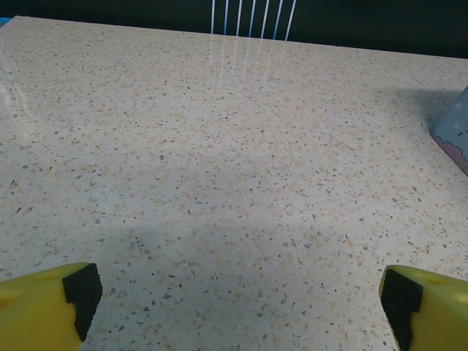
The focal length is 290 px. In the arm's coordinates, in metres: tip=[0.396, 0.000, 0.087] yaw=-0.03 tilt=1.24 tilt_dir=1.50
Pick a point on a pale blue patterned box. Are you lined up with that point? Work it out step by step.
Pale blue patterned box: pixel (449, 133)
Spot straight below the gripper: (220, 340)
Gap right in the image ≈ 0.209 m
Gap up in the image ≈ 0.178 m
Image right, in the arm's axes = (cos(yaw), sin(yaw)) = (cos(-0.03), sin(-0.03)) = (1.000, -0.030)
Image up, in the arm's axes = (-sin(yaw), cos(yaw)) = (0.030, 1.000)
Move = gap right × image right + gap up × image up = 0.209 × (1.000, -0.030) + 0.178 × (0.030, 1.000) = (0.214, 0.172) m
Goal = tip + move = (0.396, 0.000) + (0.214, 0.172) = (0.610, 0.172) m
Distance to move = √(0.214² + 0.172²) = 0.275 m
Lined up (within 0.02 m)? 0.275 ≥ 0.02, so no
